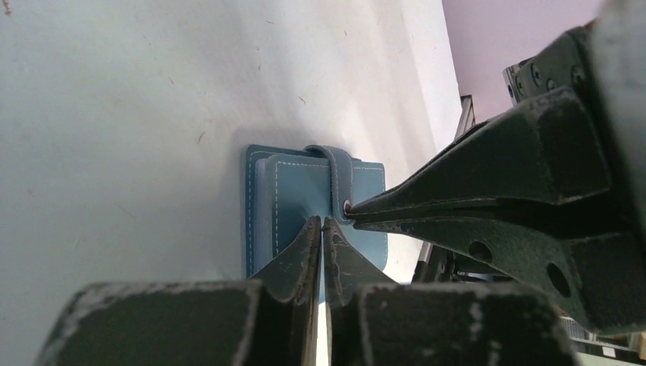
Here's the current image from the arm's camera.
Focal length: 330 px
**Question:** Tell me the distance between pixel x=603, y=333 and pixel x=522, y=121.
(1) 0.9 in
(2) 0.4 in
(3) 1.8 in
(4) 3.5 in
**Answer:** 3

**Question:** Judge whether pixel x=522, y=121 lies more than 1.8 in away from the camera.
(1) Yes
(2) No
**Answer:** 1

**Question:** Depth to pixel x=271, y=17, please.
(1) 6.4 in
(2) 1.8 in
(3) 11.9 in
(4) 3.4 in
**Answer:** 1

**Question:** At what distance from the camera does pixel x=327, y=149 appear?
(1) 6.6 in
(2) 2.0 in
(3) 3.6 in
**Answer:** 1

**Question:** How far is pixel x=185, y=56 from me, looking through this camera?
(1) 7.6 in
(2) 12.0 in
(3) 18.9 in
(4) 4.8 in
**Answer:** 4

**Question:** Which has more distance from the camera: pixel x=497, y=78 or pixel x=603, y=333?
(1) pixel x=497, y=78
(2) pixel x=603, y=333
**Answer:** 1

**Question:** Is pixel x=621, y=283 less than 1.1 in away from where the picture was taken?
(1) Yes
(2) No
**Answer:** 2

